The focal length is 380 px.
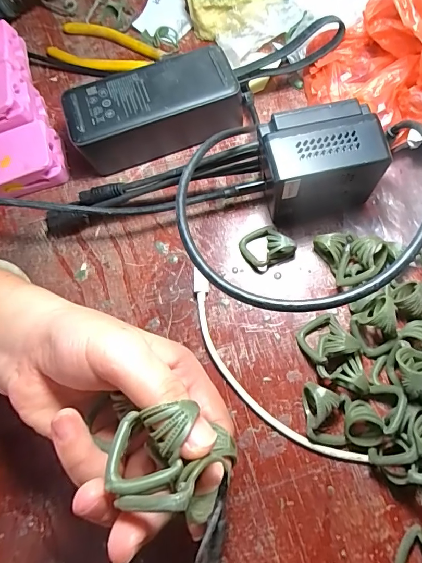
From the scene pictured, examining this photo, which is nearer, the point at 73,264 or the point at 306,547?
the point at 306,547

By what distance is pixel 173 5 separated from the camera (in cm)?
35.2

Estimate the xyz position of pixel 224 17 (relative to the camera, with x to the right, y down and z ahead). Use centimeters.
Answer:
(1.3, -23.9, 31.2)

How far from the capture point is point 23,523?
0.275 m

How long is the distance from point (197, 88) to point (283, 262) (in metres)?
0.146

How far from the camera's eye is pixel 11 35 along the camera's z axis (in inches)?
12.46

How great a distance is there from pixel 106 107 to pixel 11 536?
27.8cm

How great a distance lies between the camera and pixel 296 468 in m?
0.255

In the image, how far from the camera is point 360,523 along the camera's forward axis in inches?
9.58

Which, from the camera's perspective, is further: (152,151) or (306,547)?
(152,151)

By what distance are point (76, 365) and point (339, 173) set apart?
0.178 metres

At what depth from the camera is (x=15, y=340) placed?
0.755ft

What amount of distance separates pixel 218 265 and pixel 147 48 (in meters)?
0.221

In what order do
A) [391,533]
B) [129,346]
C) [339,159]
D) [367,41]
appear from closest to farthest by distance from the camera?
1. [129,346]
2. [339,159]
3. [391,533]
4. [367,41]

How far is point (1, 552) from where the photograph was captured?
274mm

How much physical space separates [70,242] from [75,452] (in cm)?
16.7

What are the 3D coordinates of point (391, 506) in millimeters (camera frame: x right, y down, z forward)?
(110, 130, 242)

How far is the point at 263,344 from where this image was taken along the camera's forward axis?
274 millimetres

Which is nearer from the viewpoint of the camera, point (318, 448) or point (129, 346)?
point (129, 346)

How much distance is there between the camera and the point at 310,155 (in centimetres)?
22.2

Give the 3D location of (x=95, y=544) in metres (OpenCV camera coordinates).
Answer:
(-0.063, 0.147, 0.265)

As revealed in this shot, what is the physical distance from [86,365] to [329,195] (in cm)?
18.1

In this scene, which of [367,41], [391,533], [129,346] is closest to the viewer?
[129,346]
